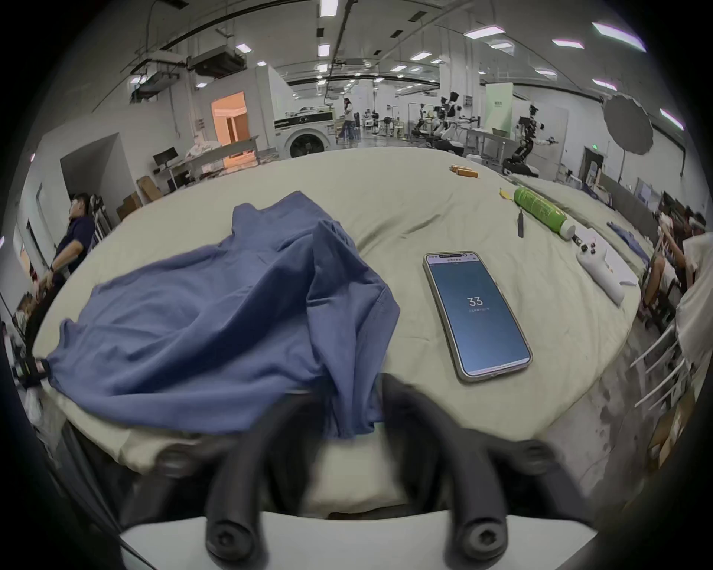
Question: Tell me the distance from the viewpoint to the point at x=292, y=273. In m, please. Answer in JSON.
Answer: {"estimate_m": 0.140}

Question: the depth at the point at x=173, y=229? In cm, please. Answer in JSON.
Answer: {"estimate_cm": 40.0}

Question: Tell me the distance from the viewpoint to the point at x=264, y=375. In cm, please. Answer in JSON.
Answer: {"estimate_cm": 11.6}

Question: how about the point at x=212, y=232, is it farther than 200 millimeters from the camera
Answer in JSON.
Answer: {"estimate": true}

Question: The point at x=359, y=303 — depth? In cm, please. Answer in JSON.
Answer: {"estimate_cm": 13.3}

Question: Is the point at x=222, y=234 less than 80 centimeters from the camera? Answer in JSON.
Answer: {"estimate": true}

